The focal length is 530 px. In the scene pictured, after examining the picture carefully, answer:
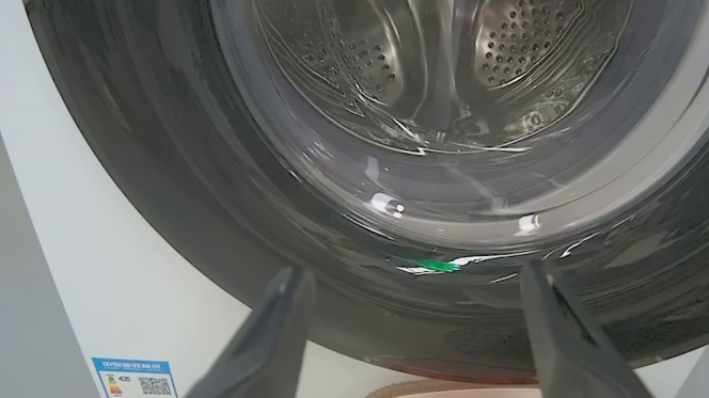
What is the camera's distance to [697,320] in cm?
30.1

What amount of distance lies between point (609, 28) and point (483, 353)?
23.5 cm

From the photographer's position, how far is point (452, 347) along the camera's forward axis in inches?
14.13

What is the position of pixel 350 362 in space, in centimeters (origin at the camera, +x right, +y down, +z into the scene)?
(-0.2, 14.4, 46.6)

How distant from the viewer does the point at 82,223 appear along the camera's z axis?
0.384 meters

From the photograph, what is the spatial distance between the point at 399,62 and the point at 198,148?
0.456 feet

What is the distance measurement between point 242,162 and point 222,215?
3.6 centimetres

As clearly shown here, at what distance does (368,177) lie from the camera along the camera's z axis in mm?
376

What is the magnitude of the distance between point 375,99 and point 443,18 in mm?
72

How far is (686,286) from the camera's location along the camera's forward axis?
0.999ft

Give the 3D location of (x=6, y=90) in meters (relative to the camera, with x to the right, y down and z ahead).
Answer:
(-0.198, -0.063, 0.326)

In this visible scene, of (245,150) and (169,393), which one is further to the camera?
(169,393)

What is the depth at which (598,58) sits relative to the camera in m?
0.326

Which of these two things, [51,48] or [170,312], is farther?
[170,312]

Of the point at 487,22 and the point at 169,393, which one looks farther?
the point at 169,393

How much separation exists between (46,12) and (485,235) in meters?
0.285

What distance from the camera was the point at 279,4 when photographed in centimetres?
32.4

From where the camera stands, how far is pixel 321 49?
13.58 inches

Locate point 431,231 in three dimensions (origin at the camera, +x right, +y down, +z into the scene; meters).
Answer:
(0.055, 0.024, 0.368)

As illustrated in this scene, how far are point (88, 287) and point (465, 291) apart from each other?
0.280m

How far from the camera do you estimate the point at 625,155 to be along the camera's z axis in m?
0.331
